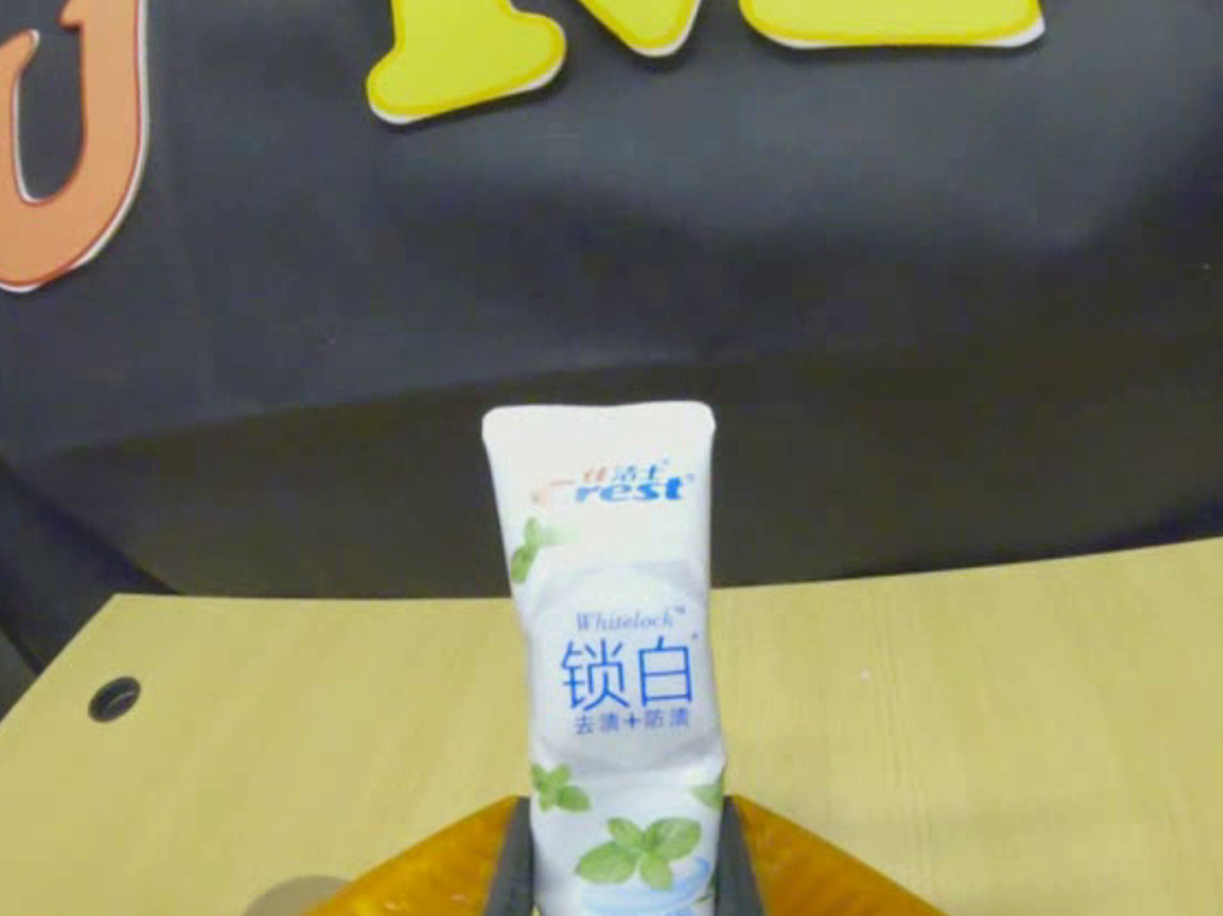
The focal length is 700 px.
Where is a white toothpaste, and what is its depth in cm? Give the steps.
Pixel: (601, 472)
Endpoints: (532, 739), (720, 733)
Apparent span = sqrt((720 - 532)**2 + (739 - 733)**2) = 188 px
Actual span ~ 3.3 cm
Depth = focal length * actual span / apparent span = 700 * 3.3 / 188 = 12.3 cm
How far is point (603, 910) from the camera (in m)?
0.11
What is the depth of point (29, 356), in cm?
44.0
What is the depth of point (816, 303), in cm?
33.4
